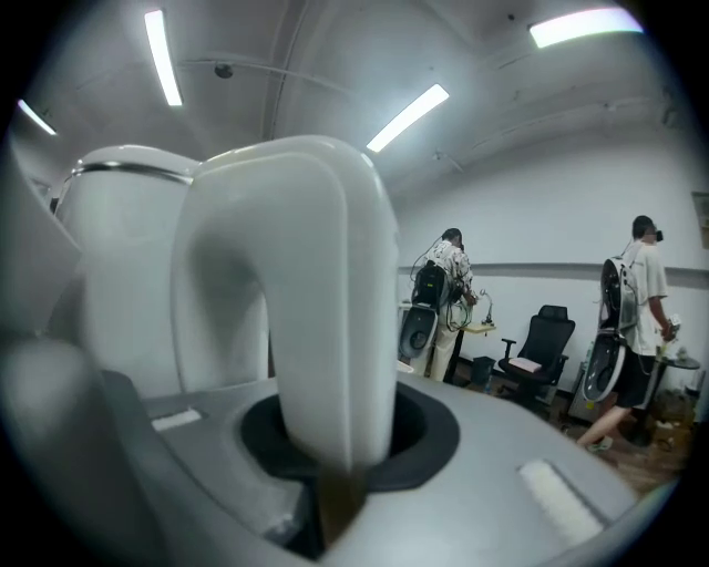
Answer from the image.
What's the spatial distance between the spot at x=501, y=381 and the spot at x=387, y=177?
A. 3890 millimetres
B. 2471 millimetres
A
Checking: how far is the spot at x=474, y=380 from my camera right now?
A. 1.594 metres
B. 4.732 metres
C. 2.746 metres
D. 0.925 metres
A
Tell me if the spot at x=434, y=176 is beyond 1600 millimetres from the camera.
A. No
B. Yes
B
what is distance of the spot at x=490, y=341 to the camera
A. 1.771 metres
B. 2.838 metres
A
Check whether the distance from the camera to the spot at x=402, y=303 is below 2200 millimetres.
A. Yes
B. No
B
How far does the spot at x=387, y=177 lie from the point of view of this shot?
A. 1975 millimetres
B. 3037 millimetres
B
